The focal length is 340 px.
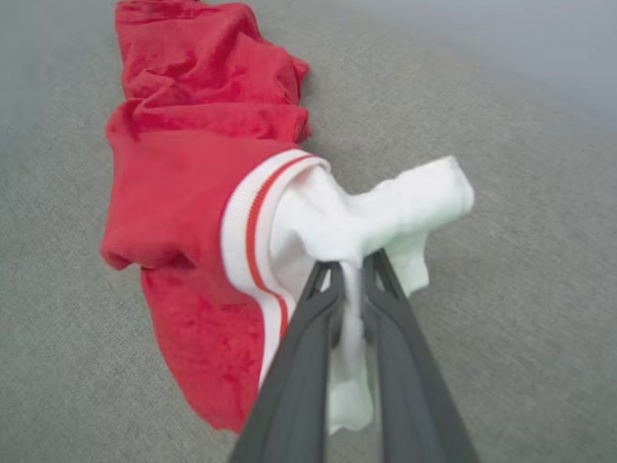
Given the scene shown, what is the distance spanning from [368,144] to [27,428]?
0.29m

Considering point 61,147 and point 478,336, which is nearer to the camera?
point 478,336

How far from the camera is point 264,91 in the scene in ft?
0.84

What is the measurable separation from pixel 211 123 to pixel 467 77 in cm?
21.8

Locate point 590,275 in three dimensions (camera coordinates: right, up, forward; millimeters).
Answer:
(177, -28, 186)

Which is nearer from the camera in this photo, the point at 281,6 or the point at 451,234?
the point at 451,234

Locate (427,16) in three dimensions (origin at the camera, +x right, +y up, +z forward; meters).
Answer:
(0.173, 0.316, 0.460)

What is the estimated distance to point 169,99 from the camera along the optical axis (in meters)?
0.26

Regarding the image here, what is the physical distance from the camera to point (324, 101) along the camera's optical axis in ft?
0.90

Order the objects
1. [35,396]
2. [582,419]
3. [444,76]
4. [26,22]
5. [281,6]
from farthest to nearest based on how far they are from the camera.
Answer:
1. [26,22]
2. [281,6]
3. [444,76]
4. [35,396]
5. [582,419]

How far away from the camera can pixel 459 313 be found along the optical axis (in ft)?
0.62

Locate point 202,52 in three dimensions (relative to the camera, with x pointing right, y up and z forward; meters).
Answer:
(-0.085, 0.146, 0.277)

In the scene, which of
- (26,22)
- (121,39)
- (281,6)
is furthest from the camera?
(26,22)

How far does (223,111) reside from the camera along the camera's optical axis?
246mm

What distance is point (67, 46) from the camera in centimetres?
35.6

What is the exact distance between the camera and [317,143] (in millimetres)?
254

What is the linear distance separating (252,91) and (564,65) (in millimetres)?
394

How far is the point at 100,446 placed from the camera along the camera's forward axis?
7.95 inches

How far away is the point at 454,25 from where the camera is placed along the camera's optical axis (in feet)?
1.45

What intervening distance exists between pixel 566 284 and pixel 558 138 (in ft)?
0.40

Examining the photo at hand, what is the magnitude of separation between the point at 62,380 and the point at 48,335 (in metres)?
0.03

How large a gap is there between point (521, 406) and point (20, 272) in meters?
0.34
